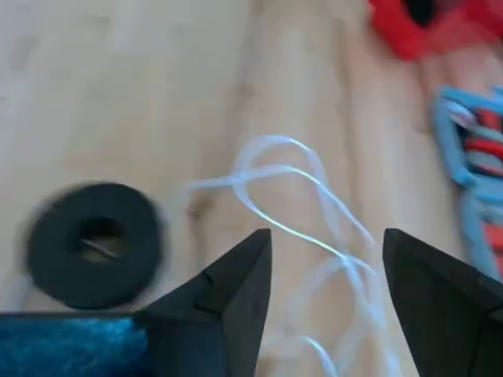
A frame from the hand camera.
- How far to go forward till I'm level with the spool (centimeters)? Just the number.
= 7.5
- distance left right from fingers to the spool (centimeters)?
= 12.8 to the left
